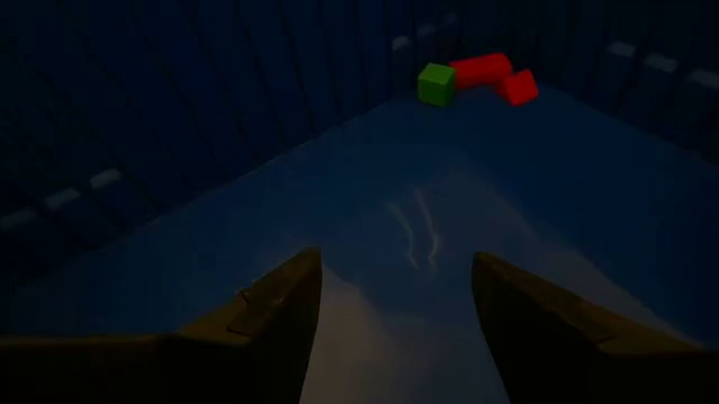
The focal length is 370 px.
Q1. Does the hand show up to the left of the red block at (480, 71) in the frame?
A1. Yes

Q2. Relative to the gripper, is the green block at (435, 80) on the right or the left in this photo?
A2. right

Q3. Is advancing the gripper 48cm enough to take its fingertips past the red block at (480, 71)?
A3. Yes

